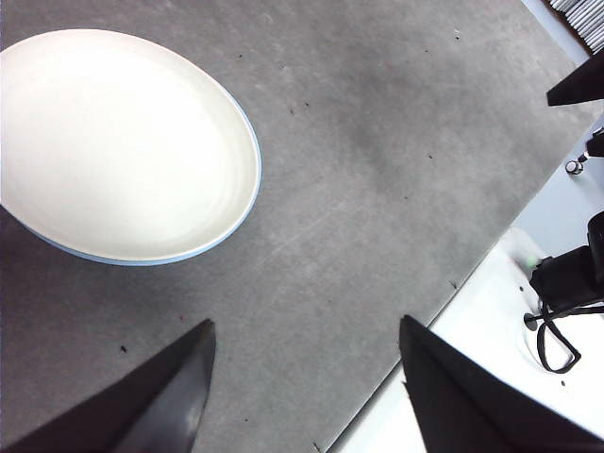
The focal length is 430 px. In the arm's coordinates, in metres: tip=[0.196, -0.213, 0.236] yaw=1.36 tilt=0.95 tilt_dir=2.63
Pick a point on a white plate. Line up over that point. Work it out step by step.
White plate: pixel (118, 142)
Going straight down, the gripper lands at: (189, 419)
Offset right in the picture: about -0.084 m
Offset up in the picture: about 0.179 m
Picture right, in the arm's axes = (cos(yaw), sin(yaw)) = (cos(1.36), sin(1.36)) = (0.209, 0.978)
Picture up, in the arm's axes = (-sin(yaw), cos(yaw)) = (-0.978, 0.209)
Move = offset right * picture right + offset up * picture up = -0.084 * (0.209, 0.978) + 0.179 * (-0.978, 0.209) = (-0.193, -0.045) m
Target = tip + move = (0.196, -0.213) + (-0.193, -0.045) = (0.003, -0.258) m
Distance to move = sqrt((-0.193)^2 + (-0.045)^2) = 0.198 m
Lined up already (within 0.02 m)? 0.198 >= 0.02, so no
